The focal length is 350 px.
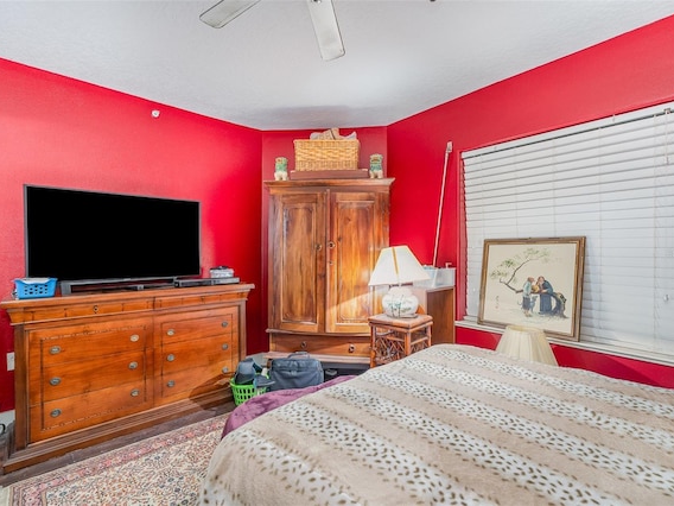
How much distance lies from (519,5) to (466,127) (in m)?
1.09

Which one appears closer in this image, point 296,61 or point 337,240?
point 296,61

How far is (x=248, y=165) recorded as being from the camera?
3.66 metres

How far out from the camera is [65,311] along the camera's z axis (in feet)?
6.85

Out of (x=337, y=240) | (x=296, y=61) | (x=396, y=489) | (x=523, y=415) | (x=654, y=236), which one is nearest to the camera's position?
(x=396, y=489)

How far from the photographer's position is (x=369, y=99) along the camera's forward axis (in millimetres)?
3004

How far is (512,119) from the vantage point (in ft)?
8.75

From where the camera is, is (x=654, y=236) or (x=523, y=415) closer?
(x=523, y=415)

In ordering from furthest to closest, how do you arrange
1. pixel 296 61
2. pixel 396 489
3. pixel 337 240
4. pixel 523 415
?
pixel 337 240
pixel 296 61
pixel 523 415
pixel 396 489

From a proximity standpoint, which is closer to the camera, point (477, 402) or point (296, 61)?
point (477, 402)

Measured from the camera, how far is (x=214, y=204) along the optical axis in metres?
3.40

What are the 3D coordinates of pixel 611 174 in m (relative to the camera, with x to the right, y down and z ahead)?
(1.69, -0.49, 2.19)

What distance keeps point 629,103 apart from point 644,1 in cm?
51

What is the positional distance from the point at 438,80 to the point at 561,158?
1054 millimetres

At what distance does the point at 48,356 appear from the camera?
2.03m

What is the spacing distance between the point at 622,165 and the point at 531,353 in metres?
1.26

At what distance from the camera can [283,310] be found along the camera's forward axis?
3.28m

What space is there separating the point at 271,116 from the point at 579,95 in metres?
2.48

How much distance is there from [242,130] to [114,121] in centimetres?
118

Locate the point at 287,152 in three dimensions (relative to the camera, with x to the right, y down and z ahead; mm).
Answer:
(-535, -1078, 3741)

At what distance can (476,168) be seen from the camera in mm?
2883

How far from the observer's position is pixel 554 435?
3.12ft

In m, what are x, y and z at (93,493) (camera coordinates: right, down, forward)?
(-1.21, 1.19, 1.70)
